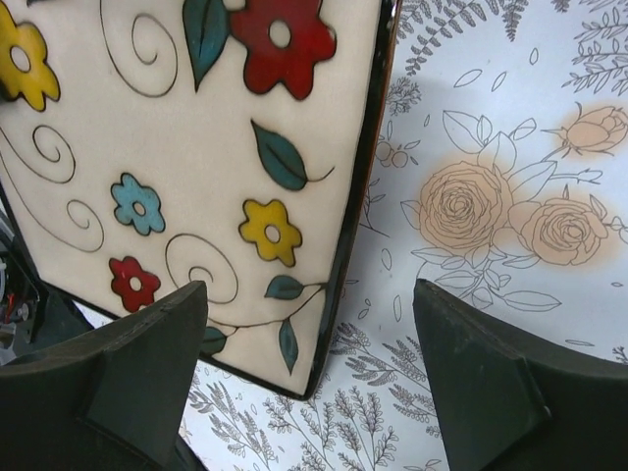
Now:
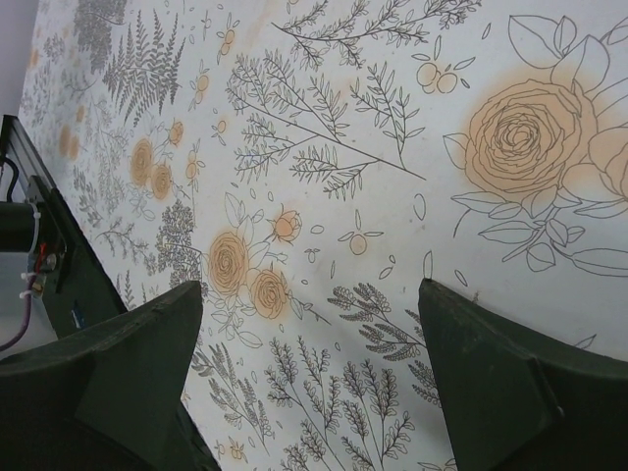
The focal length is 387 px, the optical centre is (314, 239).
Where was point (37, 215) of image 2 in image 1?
[2, 266]
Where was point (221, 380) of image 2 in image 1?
[221, 414]
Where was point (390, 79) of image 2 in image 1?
hidden
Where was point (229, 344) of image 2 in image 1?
[226, 382]
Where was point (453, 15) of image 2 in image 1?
[400, 105]
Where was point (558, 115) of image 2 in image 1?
[485, 190]
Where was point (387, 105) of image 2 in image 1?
hidden
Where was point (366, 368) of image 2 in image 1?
[354, 393]
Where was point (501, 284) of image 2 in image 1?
hidden
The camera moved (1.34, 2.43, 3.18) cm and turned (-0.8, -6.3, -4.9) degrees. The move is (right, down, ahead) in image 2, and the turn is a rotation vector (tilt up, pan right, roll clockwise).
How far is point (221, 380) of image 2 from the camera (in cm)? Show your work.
In image 1: (221, 414)
Lens distortion: small
Without the rotation = (221, 414) rotated by (0.8, 6.3, 4.9) degrees = (252, 397)
Parallax in x = 252 - 221 = 31 px
Pixels from centre = 252 - 314 = -62 px
Depth = (focal length · move right - pixels from centre · move ahead) / parallax = (387 · 1.34 - (-62) · 3.18) / 31 = (518.58 - (-197.16)) / 31 = 715.74 / 31 = 23.1 cm
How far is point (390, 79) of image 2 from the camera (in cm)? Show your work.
In image 1: hidden, so can't triangulate
Estimated depth ≈ 16.8 cm
